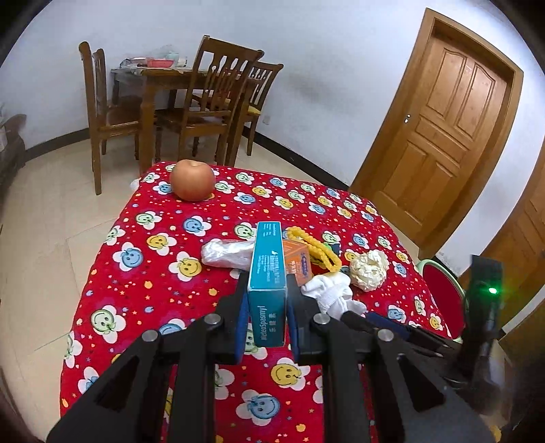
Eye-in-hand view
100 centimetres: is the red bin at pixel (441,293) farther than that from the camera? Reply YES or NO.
NO.

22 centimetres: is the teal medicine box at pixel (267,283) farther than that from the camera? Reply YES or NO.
NO.

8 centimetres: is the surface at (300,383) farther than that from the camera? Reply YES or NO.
YES.

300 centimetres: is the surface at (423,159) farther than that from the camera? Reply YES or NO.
NO.

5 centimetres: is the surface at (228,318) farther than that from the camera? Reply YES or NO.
YES.

